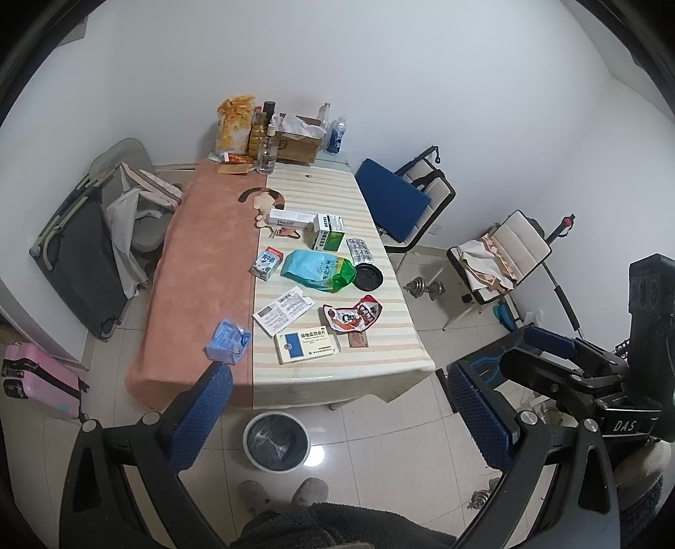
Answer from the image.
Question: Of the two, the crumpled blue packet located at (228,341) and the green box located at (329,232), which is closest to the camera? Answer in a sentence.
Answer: I'd say the crumpled blue packet.

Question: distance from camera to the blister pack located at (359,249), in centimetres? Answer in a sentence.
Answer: Its depth is about 84.7cm.

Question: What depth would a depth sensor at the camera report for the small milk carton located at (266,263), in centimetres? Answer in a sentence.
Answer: The depth is 66.8cm.

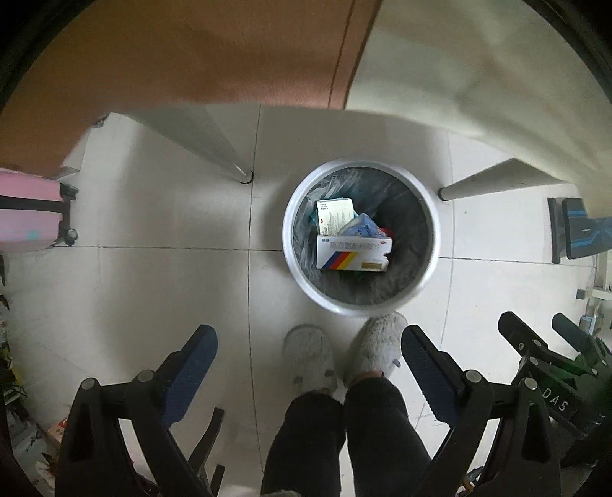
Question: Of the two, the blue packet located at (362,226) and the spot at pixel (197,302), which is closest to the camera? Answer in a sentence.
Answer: I'd say the blue packet located at (362,226).

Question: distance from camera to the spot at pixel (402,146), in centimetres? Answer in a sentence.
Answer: Its depth is about 62.6cm.

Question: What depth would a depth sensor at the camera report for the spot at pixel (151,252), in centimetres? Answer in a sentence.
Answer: The depth is 62.5cm.

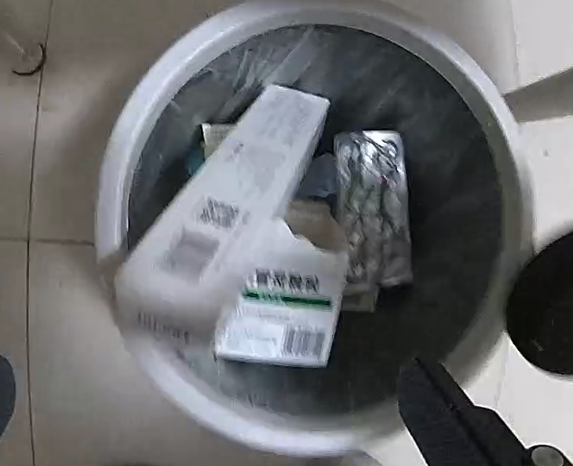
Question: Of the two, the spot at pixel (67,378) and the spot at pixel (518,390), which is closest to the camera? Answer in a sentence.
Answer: I'd say the spot at pixel (67,378).

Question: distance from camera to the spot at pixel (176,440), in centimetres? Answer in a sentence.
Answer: Its depth is about 54.2cm.

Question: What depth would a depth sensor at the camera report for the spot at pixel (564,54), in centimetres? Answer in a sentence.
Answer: The depth is 62.5cm.

